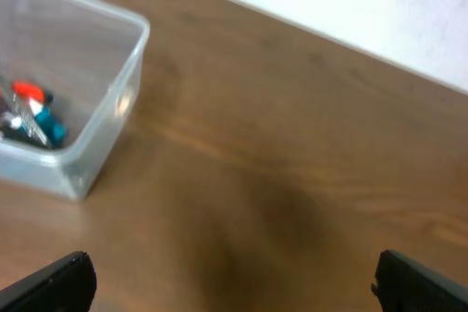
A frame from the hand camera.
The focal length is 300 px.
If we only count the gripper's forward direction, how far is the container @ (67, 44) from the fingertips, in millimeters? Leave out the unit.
342
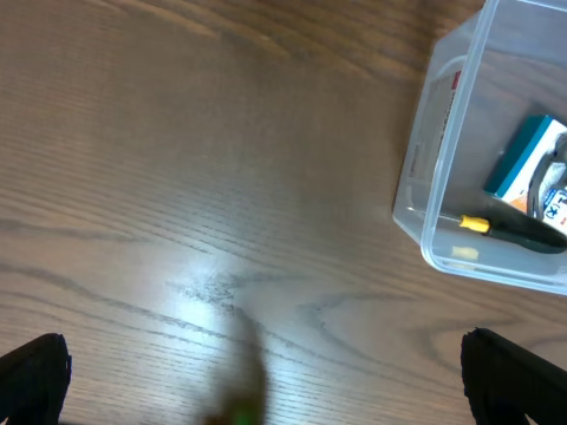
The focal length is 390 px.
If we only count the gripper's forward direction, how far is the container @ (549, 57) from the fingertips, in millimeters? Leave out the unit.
280
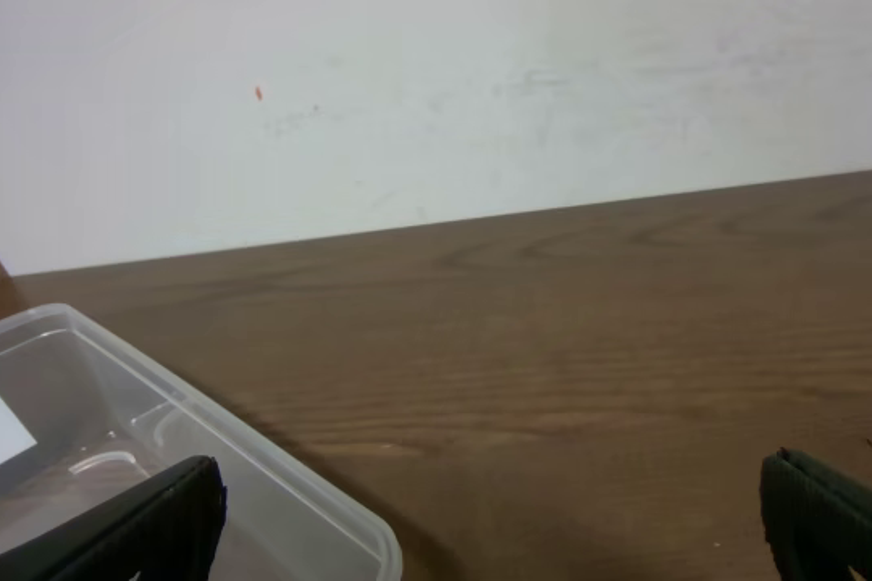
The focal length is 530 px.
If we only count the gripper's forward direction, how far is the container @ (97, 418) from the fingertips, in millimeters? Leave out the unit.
212
